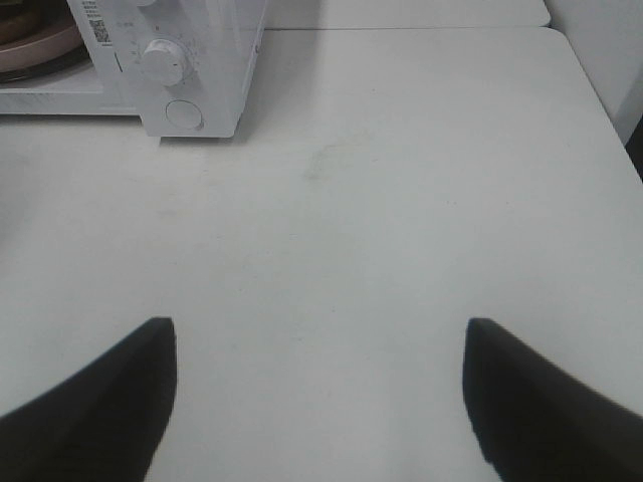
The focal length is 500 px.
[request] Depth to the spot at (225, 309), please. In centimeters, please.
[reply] Maybe 41.0 cm.
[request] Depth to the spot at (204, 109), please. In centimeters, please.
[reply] Maybe 49.8 cm.
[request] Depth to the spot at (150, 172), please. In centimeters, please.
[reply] Maybe 51.9 cm.
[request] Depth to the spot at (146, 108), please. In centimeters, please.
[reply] Maybe 50.3 cm.
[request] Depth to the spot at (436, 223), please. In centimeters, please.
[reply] Maybe 46.4 cm.
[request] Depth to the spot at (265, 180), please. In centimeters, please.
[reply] Maybe 50.6 cm.
